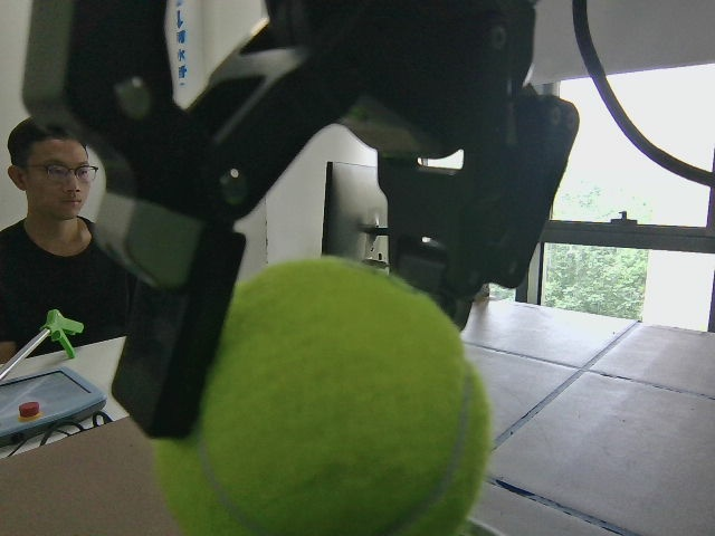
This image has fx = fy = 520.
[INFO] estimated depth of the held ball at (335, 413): 11.6cm
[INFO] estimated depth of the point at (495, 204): 18.7cm
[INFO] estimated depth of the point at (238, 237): 11.6cm
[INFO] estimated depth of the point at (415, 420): 12.0cm
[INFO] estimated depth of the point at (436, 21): 13.0cm
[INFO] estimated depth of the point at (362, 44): 11.5cm
